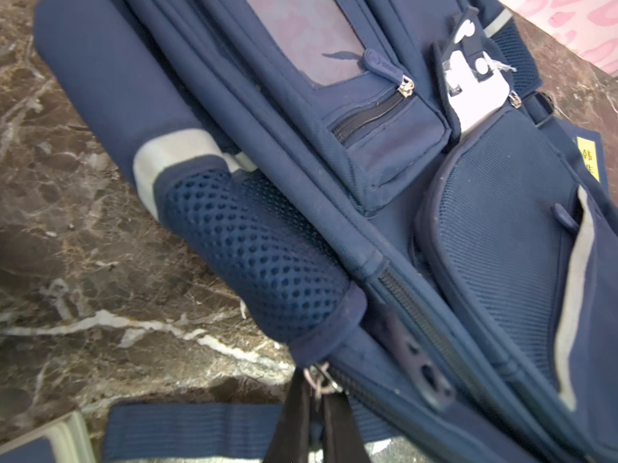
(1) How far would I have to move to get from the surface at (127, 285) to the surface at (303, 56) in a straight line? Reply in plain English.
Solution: The straight-line distance between the surface at (127, 285) and the surface at (303, 56) is 6.1 inches.
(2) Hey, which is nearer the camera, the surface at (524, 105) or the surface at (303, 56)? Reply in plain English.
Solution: Checking the surface at (524, 105) against the surface at (303, 56), the one with less depth is the surface at (303, 56).
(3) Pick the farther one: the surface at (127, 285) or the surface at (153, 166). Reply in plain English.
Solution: Of the surface at (127, 285) and the surface at (153, 166), the one farther from the camera is the surface at (127, 285).
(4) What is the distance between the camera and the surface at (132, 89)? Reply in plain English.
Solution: The distance from the camera to the surface at (132, 89) is 3.4 inches.
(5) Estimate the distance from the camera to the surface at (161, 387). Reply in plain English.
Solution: From where the picture was taken, the surface at (161, 387) is about 5.8 inches away.
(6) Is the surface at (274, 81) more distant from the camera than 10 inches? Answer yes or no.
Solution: no
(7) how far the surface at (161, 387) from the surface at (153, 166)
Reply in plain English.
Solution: Measured point to point, the surface at (161, 387) and the surface at (153, 166) are 5.0 inches apart.
